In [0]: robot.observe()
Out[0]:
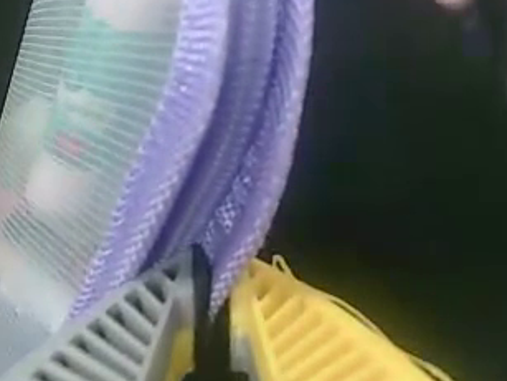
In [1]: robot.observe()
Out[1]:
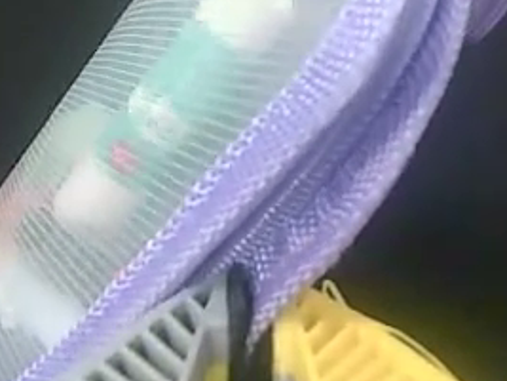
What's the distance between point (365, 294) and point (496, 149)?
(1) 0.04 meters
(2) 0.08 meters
2
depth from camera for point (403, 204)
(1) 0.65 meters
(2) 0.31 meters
2
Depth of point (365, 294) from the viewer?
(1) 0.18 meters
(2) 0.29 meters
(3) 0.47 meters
2
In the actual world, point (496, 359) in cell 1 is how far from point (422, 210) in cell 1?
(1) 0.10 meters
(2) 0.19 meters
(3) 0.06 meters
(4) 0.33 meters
3
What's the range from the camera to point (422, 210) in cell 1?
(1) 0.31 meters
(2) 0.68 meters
1
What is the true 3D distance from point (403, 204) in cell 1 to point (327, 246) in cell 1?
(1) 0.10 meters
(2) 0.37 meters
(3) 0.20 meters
3
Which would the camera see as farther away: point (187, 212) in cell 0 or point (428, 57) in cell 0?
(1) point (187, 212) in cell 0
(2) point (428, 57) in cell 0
2
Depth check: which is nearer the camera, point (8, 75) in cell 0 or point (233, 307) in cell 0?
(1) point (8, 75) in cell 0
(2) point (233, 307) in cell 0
2
